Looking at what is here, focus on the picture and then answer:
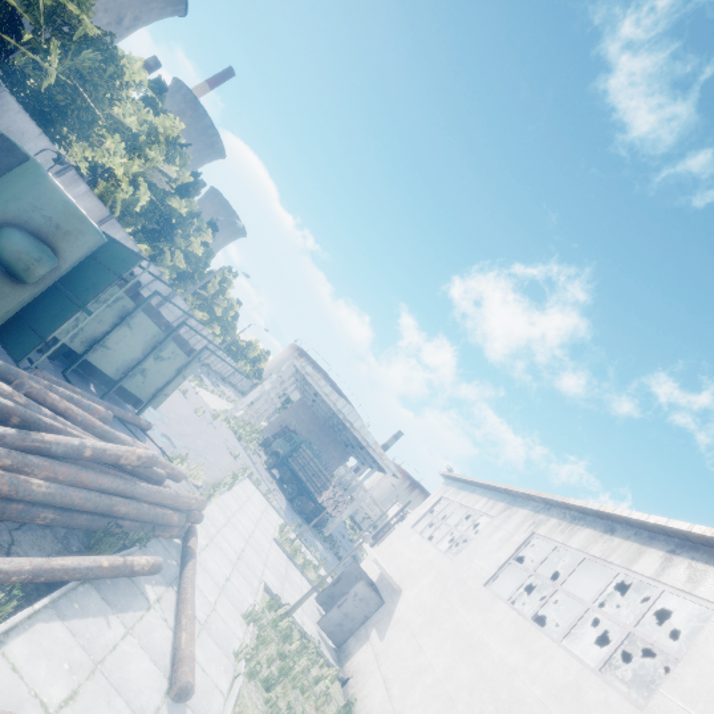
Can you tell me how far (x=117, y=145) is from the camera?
1436 centimetres

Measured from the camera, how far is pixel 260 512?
67.6ft

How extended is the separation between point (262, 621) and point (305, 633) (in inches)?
104

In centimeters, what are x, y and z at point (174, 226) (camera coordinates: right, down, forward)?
(-937, -665, 2182)

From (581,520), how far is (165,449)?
42.1ft

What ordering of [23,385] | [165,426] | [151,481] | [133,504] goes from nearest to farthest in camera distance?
[23,385], [133,504], [151,481], [165,426]

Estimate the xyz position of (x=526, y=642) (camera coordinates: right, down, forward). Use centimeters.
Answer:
(354, 601, 880)

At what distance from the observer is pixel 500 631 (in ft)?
31.6

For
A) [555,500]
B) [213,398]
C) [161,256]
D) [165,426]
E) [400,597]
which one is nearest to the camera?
[555,500]

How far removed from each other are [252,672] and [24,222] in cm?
952

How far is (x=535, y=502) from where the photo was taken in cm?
1332

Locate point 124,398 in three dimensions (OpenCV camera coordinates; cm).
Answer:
(-751, 137, 1359)

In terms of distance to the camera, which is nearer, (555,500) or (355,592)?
(555,500)

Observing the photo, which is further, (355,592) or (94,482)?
(355,592)

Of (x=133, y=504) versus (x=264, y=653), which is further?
(x=264, y=653)

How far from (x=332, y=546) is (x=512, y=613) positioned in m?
26.0

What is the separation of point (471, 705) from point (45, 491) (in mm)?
8802

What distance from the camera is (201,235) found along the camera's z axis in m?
25.0

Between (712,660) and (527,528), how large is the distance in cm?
632

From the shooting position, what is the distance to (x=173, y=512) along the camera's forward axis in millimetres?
8951

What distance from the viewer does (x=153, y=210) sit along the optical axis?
2056 cm

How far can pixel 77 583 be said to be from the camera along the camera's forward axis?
5.77m

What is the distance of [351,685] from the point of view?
39.6 feet
